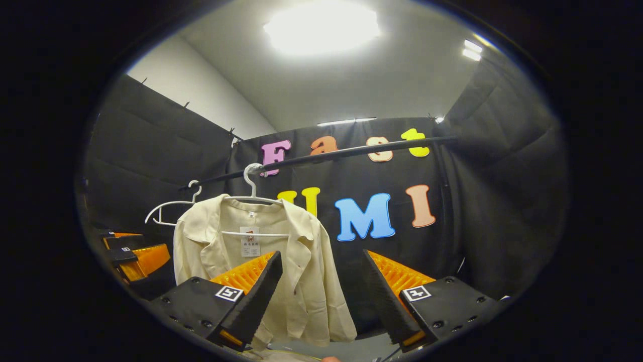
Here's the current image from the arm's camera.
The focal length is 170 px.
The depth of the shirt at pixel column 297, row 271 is 12.1 inches.
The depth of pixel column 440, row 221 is 30.3 inches.
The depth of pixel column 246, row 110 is 92.1 inches.
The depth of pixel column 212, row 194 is 40.9 inches.
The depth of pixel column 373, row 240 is 33.7 inches.
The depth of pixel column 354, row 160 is 41.8 inches.
